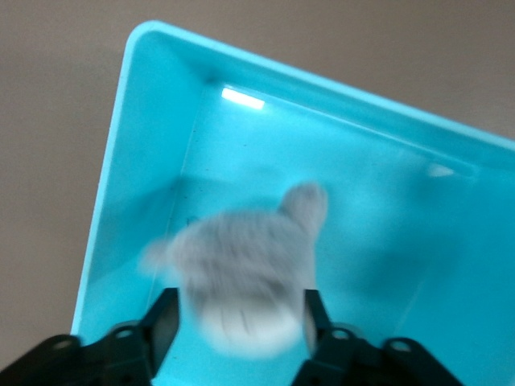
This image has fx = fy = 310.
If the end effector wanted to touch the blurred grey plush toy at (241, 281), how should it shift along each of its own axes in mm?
Right: 0mm / up: 16mm / forward: 5mm
